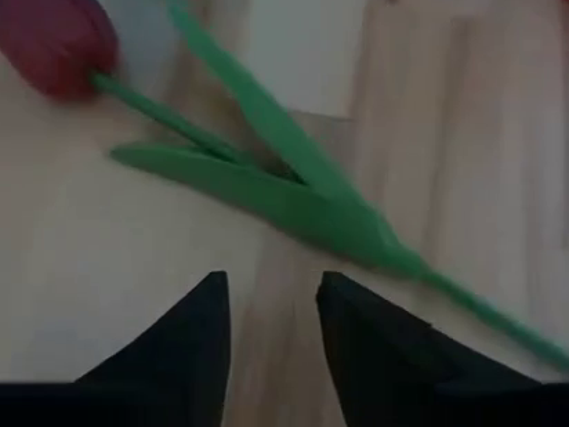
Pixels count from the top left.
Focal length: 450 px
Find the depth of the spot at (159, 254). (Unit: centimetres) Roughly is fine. 13
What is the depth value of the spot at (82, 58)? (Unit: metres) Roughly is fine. 0.13
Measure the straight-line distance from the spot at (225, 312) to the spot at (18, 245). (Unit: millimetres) 84
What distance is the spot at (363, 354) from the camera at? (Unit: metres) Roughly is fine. 0.08
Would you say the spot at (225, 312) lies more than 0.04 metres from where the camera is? Yes.
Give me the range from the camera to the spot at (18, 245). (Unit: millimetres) 129
